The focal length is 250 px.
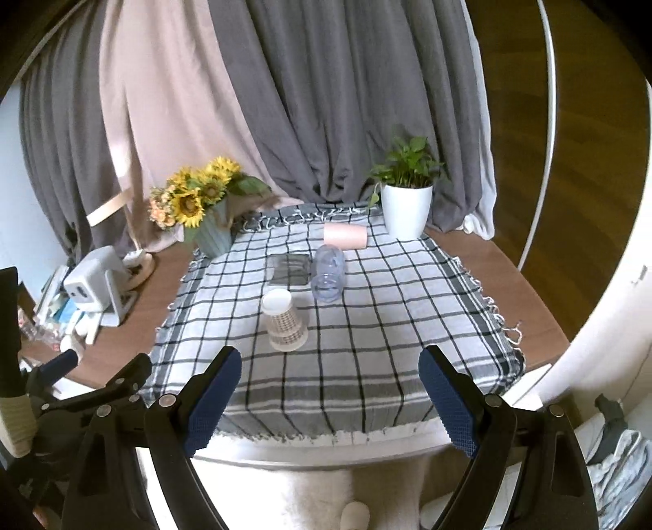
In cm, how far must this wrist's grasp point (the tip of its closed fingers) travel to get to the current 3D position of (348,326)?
32.7

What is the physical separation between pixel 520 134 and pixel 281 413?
0.764 meters

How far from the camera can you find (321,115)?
60.6 centimetres

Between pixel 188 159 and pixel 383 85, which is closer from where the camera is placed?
pixel 383 85

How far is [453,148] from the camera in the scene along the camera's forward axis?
0.516m

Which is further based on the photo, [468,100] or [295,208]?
[295,208]

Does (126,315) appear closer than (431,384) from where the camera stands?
No

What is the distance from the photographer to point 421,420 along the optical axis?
40.0cm

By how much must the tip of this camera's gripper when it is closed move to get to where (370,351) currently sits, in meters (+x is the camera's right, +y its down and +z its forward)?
(0.067, 0.081, 0.275)

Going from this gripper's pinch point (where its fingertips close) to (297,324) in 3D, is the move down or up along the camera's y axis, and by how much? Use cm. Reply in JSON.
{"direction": "down", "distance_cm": 3.6}

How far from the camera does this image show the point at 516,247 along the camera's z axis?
52.0cm

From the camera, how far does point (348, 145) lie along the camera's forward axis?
61.6 cm

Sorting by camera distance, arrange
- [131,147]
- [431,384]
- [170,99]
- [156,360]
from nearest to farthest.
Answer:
[431,384]
[156,360]
[170,99]
[131,147]

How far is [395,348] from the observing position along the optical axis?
1.314ft

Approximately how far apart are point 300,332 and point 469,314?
12.72 inches

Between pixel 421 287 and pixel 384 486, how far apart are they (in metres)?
0.832

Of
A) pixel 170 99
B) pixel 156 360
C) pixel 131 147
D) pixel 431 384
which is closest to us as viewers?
pixel 431 384

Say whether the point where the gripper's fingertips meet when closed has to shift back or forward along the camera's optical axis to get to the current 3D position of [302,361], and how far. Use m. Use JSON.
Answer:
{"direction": "forward", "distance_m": 0.271}

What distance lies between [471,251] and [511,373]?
1.199ft

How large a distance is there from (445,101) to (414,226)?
345 mm

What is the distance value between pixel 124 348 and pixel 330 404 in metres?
0.509

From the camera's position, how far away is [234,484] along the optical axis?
0.752m

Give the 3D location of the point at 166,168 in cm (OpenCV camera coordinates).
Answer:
(-50.9, -35.2, 61.0)

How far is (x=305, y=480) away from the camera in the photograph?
77.7cm

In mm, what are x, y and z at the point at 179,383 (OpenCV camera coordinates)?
(-273, 187, 373)

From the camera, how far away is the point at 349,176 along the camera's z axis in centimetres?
68.8

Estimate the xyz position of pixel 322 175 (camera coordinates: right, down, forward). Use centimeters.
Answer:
(-2.0, -31.8, 72.1)
